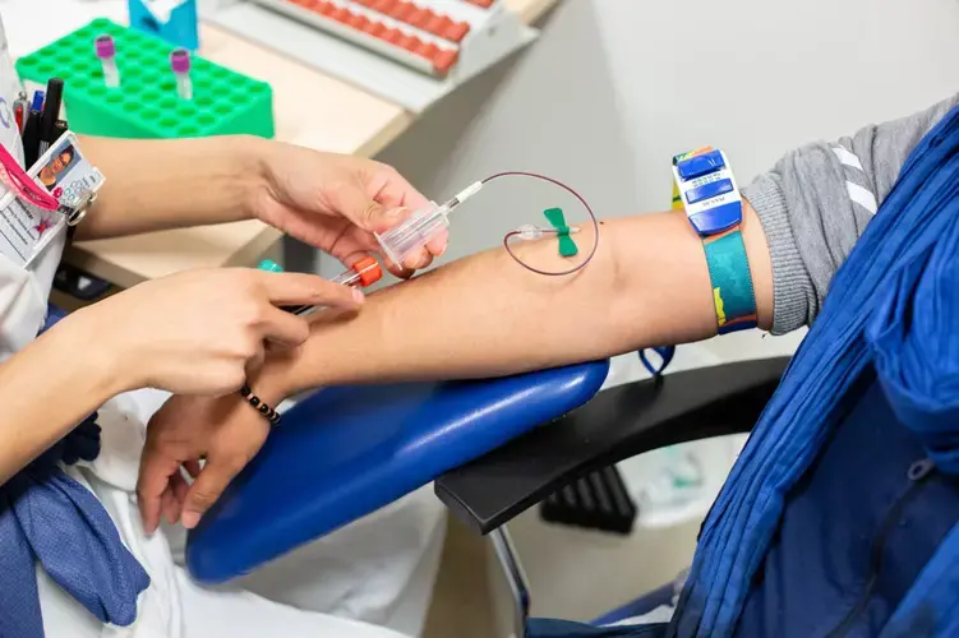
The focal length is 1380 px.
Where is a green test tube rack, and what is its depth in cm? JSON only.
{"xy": [147, 88], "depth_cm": 106.7}
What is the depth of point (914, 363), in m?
0.74
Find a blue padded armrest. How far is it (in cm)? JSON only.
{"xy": [370, 457], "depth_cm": 88.9}
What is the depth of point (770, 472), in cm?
86.6
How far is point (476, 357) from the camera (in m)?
0.92
